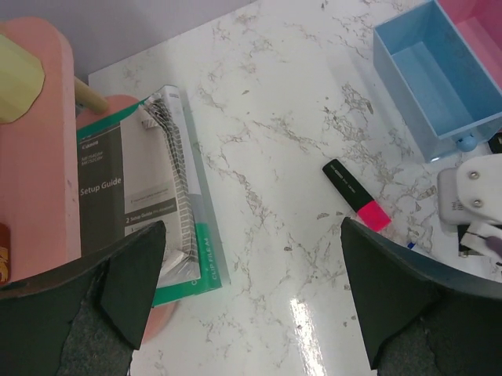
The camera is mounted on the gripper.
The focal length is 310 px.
### If someone at the camera is told to take the leftmost of the two, which do they pick, the pink cap at (x=374, y=216) or the green clip file at (x=150, y=189)?
the green clip file

### If the pink cap at (x=374, y=216) were shoved straight away from the green clip file at (x=150, y=189), which way would it slide in the camera's view, left or right?
right

### For the light blue end bin at (x=435, y=87) to come early in a sideways sweep across the picture, which side should the sweep start on, right or left?
right

